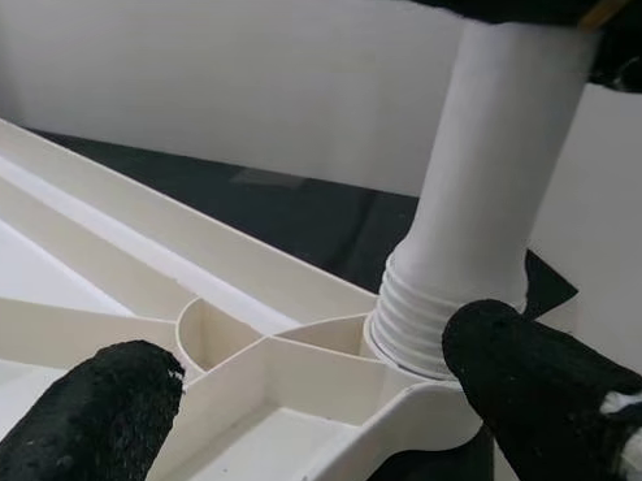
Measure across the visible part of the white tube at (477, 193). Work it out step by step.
Real size: about 3.9 cm
Edge pixels: (426, 177), (536, 213)
Apparent size = sqrt((536 - 426)^2 + (213 - 177)^2) = 116 px
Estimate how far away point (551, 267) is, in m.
0.403
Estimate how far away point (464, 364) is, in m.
0.096
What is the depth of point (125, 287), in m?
0.288
